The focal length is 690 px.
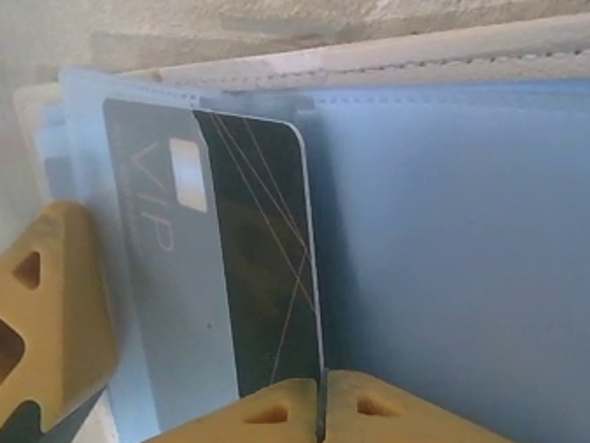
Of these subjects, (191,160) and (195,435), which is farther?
(191,160)

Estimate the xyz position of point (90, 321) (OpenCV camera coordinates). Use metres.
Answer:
(-0.038, 0.018, 0.132)

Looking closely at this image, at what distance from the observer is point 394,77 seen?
0.268 ft

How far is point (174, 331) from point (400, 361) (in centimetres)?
4.9

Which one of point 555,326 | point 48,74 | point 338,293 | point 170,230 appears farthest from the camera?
point 48,74

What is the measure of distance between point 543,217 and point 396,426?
0.093 feet

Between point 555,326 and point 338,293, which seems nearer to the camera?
point 555,326

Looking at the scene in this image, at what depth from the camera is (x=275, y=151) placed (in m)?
0.090

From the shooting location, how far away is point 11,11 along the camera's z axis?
0.162 meters

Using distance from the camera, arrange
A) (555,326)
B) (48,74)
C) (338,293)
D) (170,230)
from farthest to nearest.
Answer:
(48,74), (170,230), (338,293), (555,326)

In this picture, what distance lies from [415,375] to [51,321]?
0.065 metres

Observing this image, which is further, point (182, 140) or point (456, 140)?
point (182, 140)

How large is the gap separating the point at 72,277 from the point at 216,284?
0.033 metres

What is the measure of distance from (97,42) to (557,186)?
0.100 metres

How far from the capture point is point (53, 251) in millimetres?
125

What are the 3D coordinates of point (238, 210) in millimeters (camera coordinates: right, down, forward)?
(-8, -2, 100)

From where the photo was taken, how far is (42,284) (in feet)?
0.404

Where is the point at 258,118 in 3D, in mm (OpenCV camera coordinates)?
(-5, -14, 91)

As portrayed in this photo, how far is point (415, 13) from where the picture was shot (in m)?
0.077

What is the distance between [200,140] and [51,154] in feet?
0.213

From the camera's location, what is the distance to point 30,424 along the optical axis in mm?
117

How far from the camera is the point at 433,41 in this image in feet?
0.250

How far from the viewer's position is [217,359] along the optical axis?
117 mm
